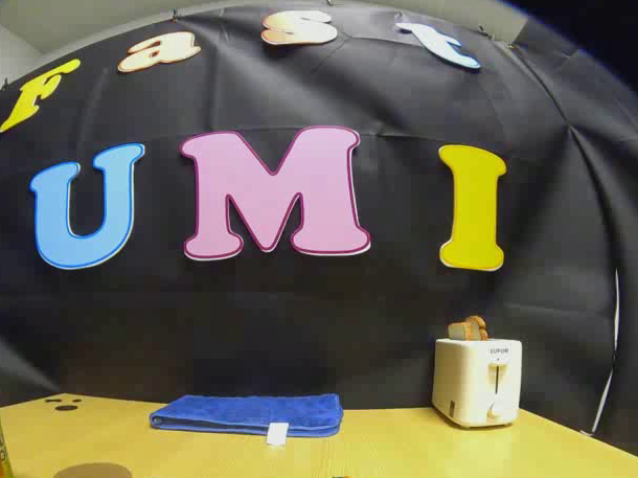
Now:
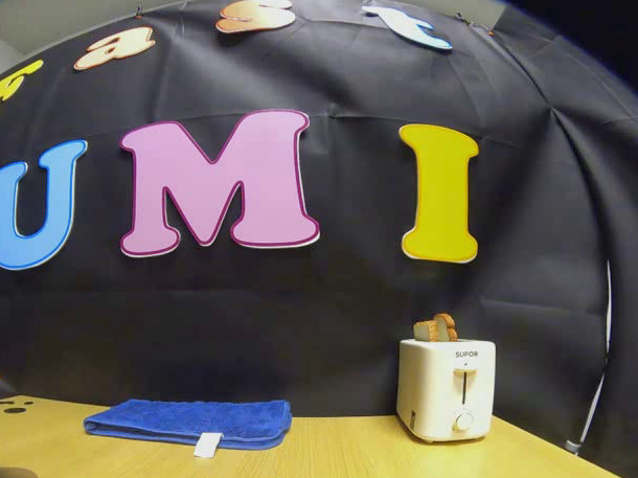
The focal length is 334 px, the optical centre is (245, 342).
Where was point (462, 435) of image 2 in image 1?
[495, 421]
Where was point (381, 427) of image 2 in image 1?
[420, 416]
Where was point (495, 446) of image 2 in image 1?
[521, 430]
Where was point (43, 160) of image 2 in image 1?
[98, 162]
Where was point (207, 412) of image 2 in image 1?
[266, 405]
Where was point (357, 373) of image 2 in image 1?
[396, 369]
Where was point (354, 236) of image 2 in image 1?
[397, 245]
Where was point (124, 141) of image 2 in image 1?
[185, 148]
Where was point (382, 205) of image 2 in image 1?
[422, 218]
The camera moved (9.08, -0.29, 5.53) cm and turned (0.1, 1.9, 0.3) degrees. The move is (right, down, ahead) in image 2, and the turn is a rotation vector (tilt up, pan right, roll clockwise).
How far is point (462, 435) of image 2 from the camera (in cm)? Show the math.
Same point in image 1: (495, 421)
Lens distortion: too large to triangulate
Depth ~ 38.7 cm
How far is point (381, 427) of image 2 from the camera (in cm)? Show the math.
Same point in image 1: (420, 416)
Lens distortion: too large to triangulate
Depth ~ 54.1 cm
